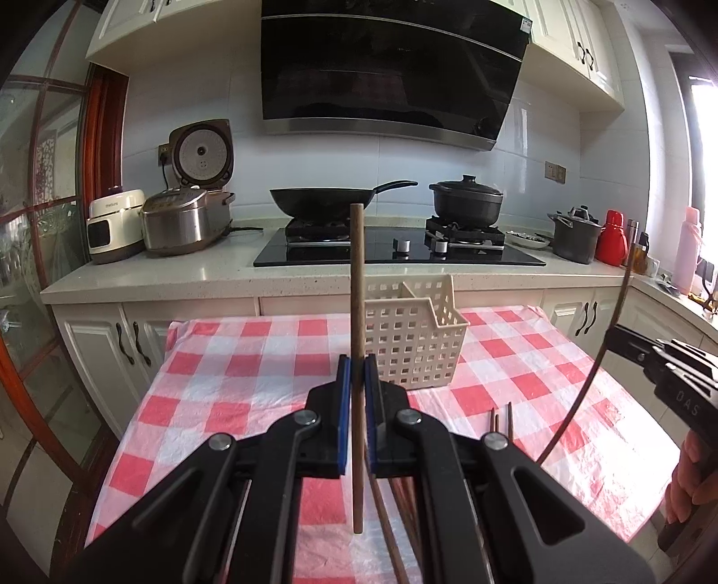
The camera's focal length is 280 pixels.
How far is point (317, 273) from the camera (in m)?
0.55
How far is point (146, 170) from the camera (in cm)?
85.8
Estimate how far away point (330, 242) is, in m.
0.73
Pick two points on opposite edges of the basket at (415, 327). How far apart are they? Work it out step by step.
True size ≈ 15.9 cm
Opposite edges: (415, 276), (417, 388)
Apparent size = sqrt((417 - 415)^2 + (388 - 276)^2) = 112 px
